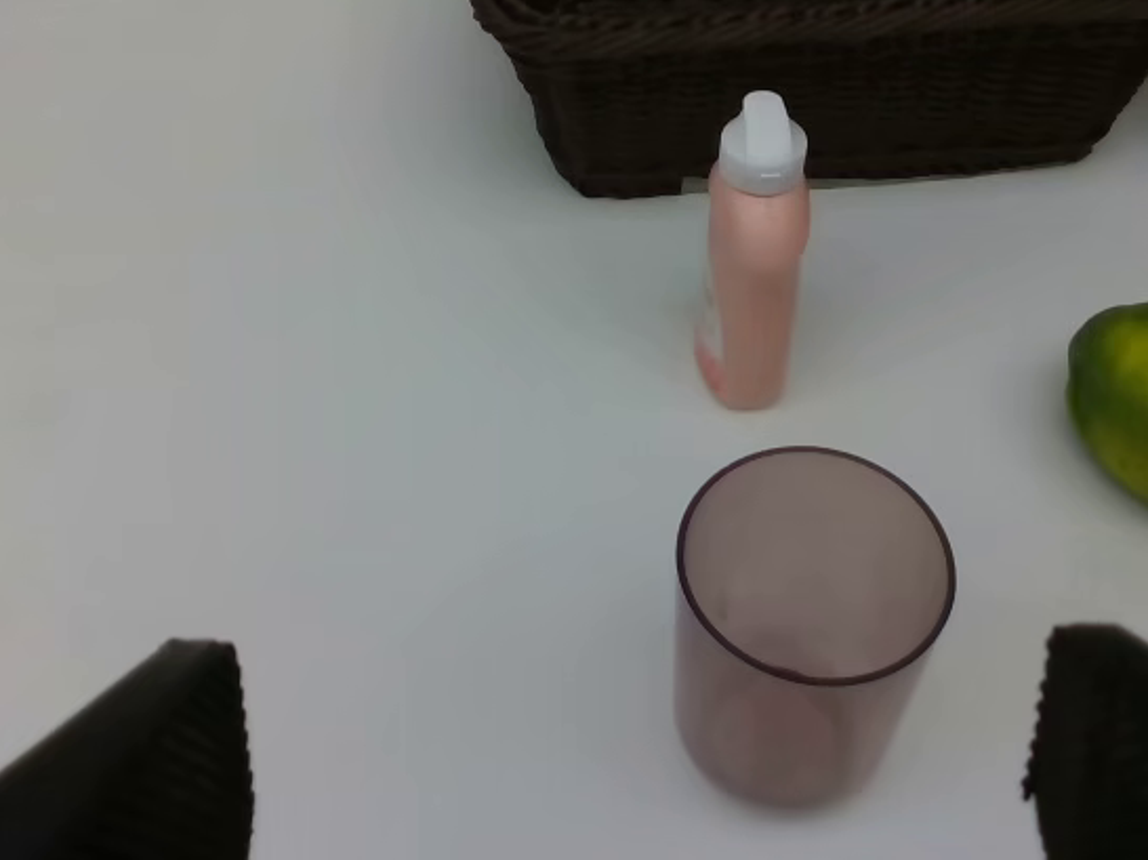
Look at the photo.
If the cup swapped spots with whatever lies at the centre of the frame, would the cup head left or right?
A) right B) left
B)
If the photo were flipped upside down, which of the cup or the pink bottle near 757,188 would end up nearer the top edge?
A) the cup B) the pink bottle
A)
